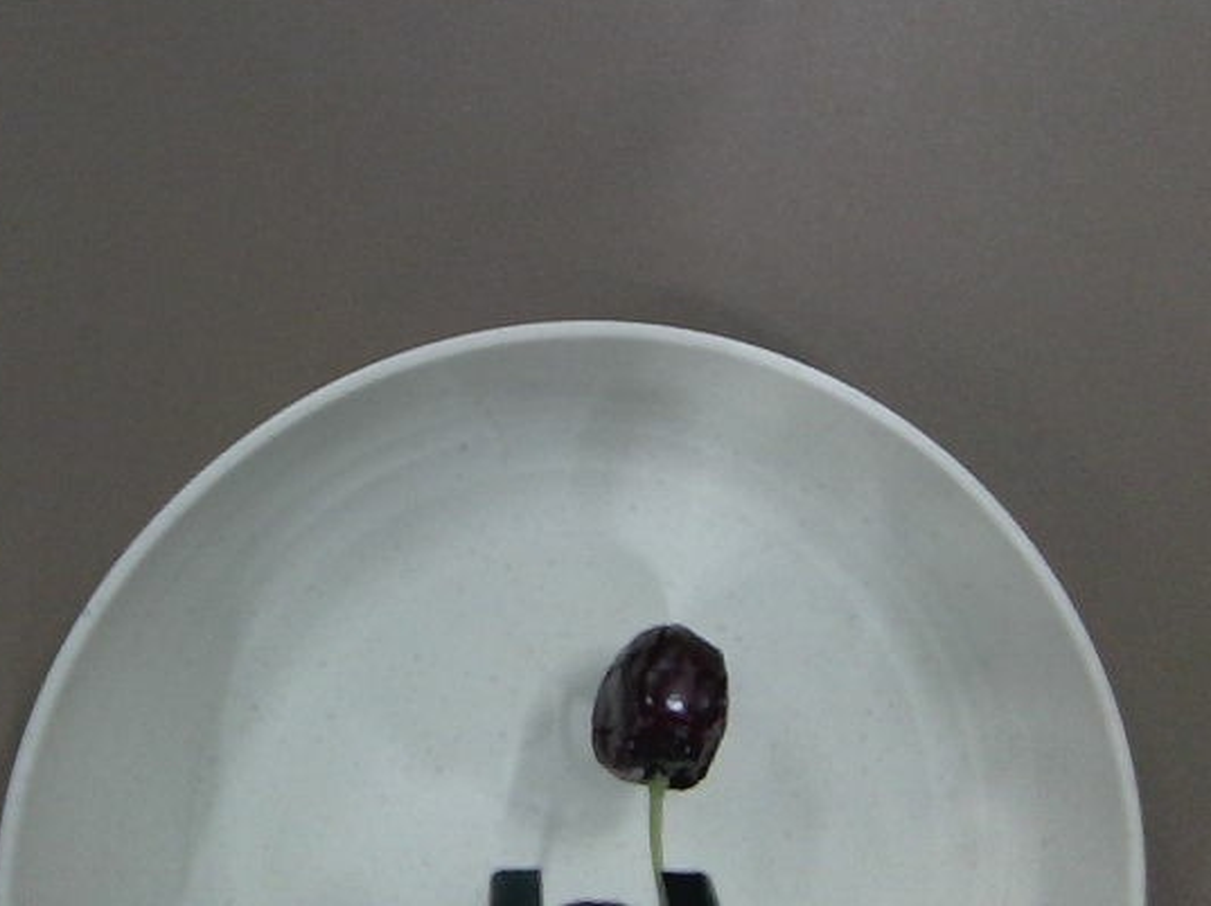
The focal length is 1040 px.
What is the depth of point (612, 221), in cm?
21.2
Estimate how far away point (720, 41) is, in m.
0.21
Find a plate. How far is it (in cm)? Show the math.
Location: (319, 693)
Edges: (84, 614), (1074, 614)
Apparent span = 1074 − 84 = 990 px
Physical span ≈ 17.1 cm
Depth = focal length × physical span / apparent span = 1040 × 17.1 / 990 = 18.0 cm
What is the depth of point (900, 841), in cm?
20.6
